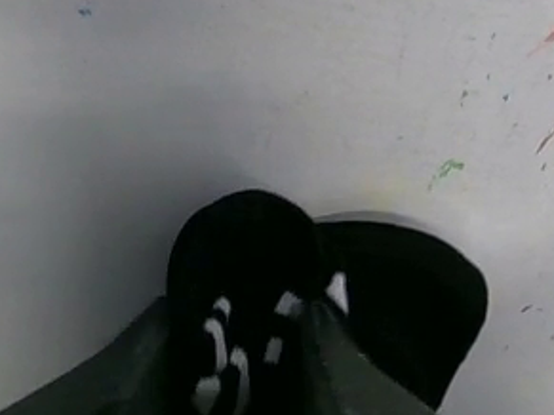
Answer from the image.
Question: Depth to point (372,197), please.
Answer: 0.170 m.

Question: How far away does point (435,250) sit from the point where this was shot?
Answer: 0.181 m.

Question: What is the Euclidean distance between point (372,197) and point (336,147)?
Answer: 0.018 m.

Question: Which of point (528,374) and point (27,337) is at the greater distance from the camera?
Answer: Point (528,374).

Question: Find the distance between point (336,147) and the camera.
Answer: 0.159 m.

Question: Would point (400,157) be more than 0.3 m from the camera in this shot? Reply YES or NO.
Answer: NO.

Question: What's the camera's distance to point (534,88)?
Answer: 0.179 m.

